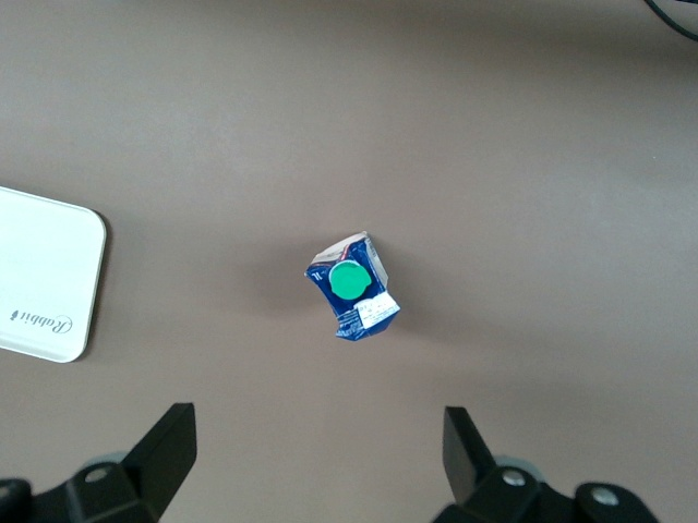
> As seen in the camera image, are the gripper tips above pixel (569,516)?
Yes.
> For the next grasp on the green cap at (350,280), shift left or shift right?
Looks like right.
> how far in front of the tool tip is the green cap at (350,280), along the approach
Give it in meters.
The green cap at (350,280) is 0.213 meters ahead.
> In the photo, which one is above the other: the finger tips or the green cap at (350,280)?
In the photo, the green cap at (350,280) is above the finger tips.
